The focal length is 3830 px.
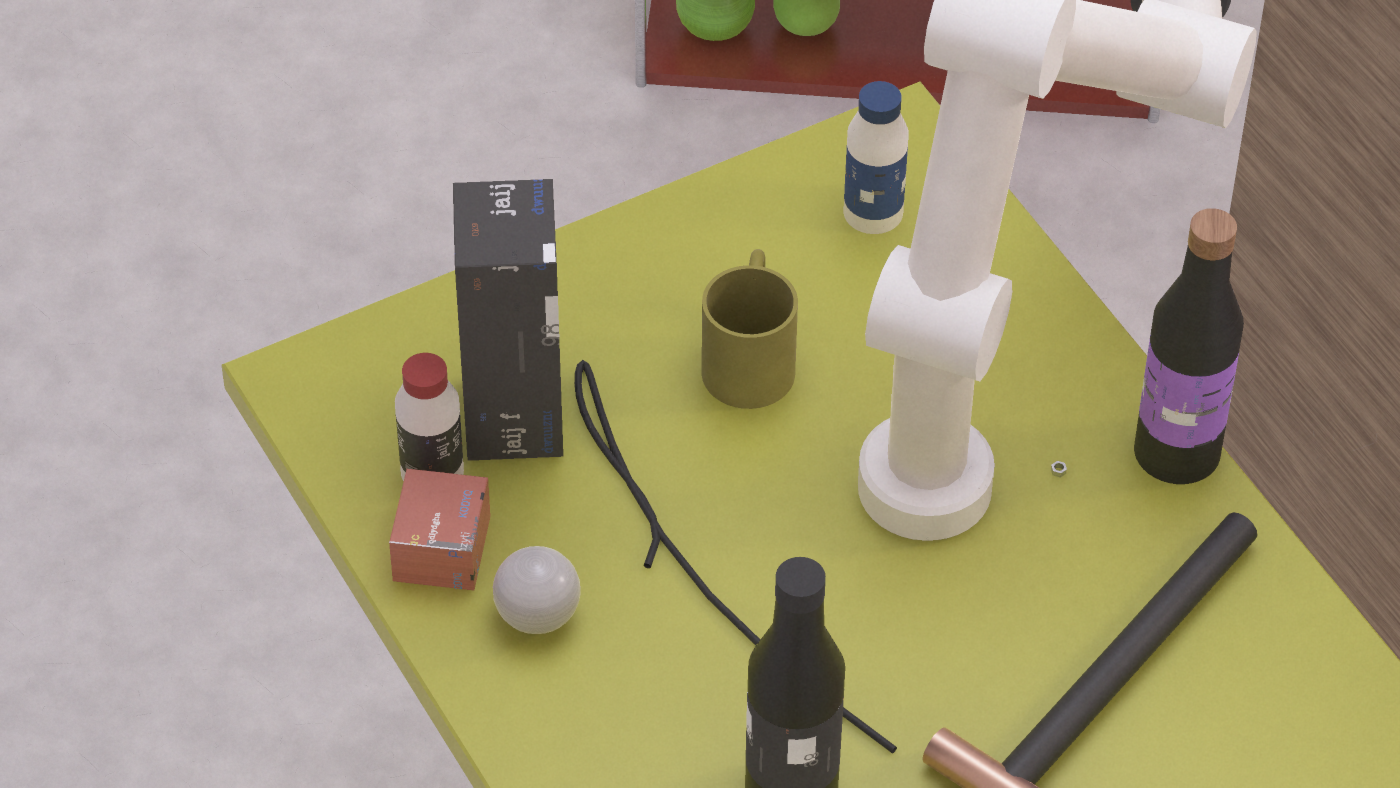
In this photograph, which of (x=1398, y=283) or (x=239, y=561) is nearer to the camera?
(x=1398, y=283)

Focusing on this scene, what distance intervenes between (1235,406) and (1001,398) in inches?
29.19

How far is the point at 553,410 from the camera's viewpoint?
2598 millimetres

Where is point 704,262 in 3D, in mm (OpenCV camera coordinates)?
(3, -95, 2753)

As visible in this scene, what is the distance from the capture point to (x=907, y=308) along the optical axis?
2448 mm

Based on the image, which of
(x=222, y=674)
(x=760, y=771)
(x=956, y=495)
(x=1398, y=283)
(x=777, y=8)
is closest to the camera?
(x=760, y=771)

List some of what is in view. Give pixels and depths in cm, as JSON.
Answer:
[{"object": "box", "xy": [508, 318], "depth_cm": 252.2}, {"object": "bottle", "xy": [1192, 359], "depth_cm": 252.4}]

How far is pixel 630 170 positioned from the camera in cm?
391.7

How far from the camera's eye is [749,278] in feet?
8.712

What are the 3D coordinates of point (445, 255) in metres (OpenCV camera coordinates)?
(-0.256, -0.139, 3.841)

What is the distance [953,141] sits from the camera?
239.8cm

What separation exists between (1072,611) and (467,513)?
40.9 centimetres

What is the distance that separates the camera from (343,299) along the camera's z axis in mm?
3803

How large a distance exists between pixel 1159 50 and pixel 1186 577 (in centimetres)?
35.0

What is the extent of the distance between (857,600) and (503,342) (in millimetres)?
293

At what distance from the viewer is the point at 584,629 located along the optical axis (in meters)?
2.544

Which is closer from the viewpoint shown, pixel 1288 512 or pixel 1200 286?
pixel 1200 286

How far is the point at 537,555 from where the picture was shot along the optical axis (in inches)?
98.86
